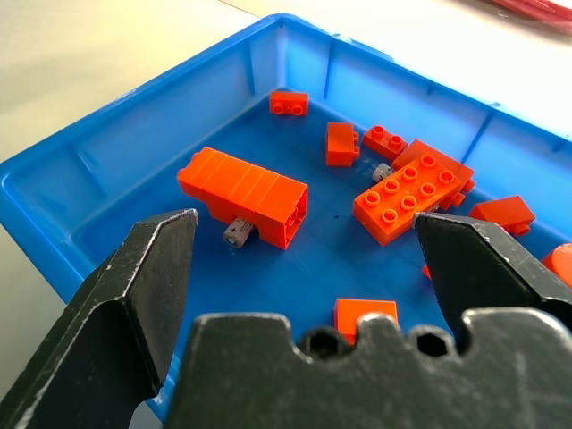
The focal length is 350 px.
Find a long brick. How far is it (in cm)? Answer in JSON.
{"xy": [246, 191], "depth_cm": 20.4}
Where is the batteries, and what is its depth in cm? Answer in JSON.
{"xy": [237, 234], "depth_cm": 20.6}
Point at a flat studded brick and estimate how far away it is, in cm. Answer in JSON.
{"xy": [411, 199], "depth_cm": 21.1}
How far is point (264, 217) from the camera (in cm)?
19.6
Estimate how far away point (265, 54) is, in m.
0.272
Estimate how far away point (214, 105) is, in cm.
25.8
